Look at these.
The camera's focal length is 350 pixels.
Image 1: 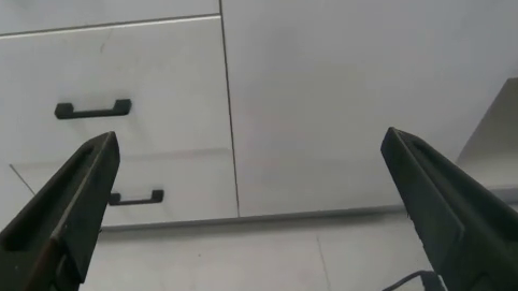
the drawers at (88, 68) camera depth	0.421 m
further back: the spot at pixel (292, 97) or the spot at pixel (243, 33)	the spot at pixel (292, 97)
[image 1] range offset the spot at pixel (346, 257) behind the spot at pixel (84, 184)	0.660 m
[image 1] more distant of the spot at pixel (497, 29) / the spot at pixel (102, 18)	the spot at pixel (497, 29)
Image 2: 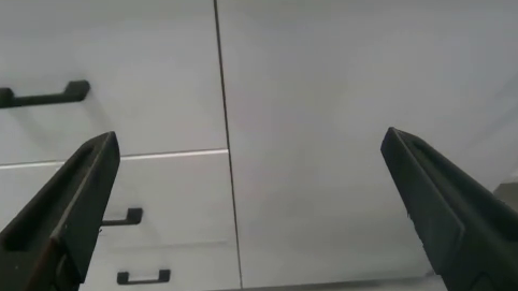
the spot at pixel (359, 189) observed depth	0.512 m
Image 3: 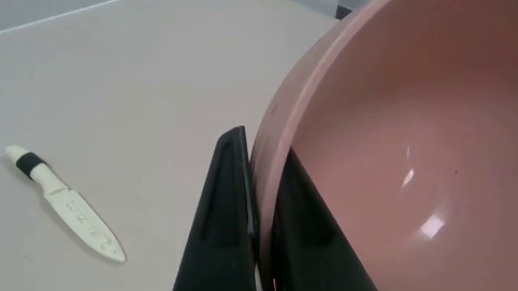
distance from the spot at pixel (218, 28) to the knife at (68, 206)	0.464 m
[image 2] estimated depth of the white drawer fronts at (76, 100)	0.327 m
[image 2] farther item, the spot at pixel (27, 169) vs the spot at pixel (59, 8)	the spot at pixel (27, 169)
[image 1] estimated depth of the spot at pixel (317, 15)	0.415 m
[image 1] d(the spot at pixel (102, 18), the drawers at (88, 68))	0.071 m
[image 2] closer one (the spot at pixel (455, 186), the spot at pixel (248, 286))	the spot at pixel (455, 186)
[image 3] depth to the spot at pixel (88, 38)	0.599 m
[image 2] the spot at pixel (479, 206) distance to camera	0.093 m
